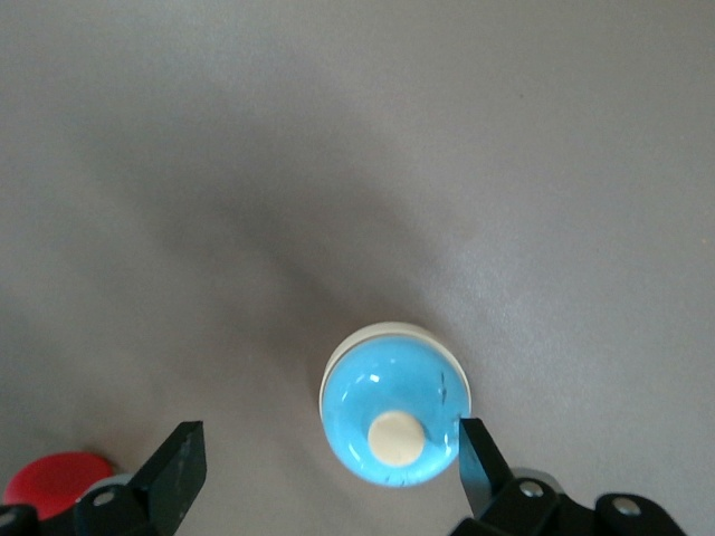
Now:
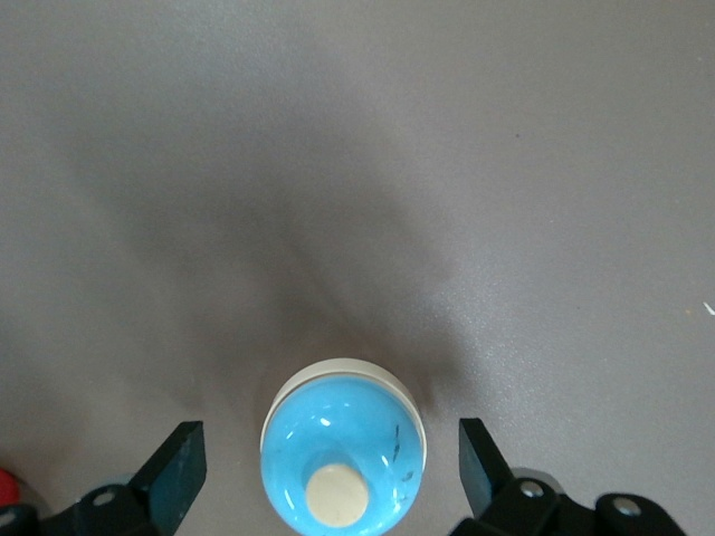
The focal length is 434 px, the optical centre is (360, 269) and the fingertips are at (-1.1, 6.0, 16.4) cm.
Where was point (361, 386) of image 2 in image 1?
[403, 344]
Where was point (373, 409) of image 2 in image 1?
[417, 361]
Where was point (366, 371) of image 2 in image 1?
[406, 330]
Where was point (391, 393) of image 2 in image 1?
[431, 346]
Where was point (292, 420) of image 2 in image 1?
[345, 381]
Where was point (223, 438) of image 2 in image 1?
[285, 406]
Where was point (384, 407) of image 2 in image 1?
[427, 358]
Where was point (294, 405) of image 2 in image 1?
[345, 369]
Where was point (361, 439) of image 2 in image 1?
[410, 388]
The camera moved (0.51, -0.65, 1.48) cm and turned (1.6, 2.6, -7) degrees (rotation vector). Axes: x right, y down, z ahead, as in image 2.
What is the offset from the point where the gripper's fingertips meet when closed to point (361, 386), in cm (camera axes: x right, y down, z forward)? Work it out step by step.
Same point in image 1: (403, 344)
Lens distortion: small
Corrected for the turn = (403, 344) rotated by (-1.6, -2.6, 7) degrees = (373, 360)
Parallax in y = 360 - 386 = -26 px
Pixels from centre = 360 - 269 = 91 px
Depth = (focal length * move down - pixels from centre * move ahead) / parallax = (434 * (-0.65) - 91 * 1.48) / (-26) = (-282.1 - 134.68) / (-26) = -416.78 / (-26) = 16.0 cm
Right of the camera = (x - centre x) * depth / focal length = (361 - 360) * 16.0 / 434 = 0.0 cm
Down from the camera = (y - centre y) * depth / focal length = (386 - 269) * 16.0 / 434 = 4.3 cm
From the fingertips = (right, down, depth) - fingertips = (0.0, 4.3, 16.0) - (-1.1, 6.0, 16.4) = (1.1, -1.7, -0.4) cm
Would closing now pinch that exact spot? maybe
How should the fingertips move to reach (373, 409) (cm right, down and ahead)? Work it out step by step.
Same point in image 1: (417, 361)
Lens distortion: small
Corrected for the turn = (417, 361) rotated by (-1.6, -2.6, 7) degrees = (385, 378)
Parallax in y = 378 - 409 = -31 px
Pixels from centre = 378 - 269 = 109 px
Depth = (focal length * move down - pixels from centre * move ahead) / parallax = (434 * (-0.65) - 109 * 1.48) / (-31) = (-282.1 - 161.32) / (-31) = -443.42 / (-31) = 14.3 cm
Right of the camera = (x - centre x) * depth / focal length = (373 - 360) * 14.3 / 434 = 0.4 cm
Down from the camera = (y - centre y) * depth / focal length = (409 - 269) * 14.3 / 434 = 4.6 cm
From the fingertips = (right, down, depth) - fingertips = (0.4, 4.6, 14.3) - (-1.1, 6.0, 16.4) = (1.5, -1.4, -2.1) cm
Would closing now pinch that exact spot? maybe
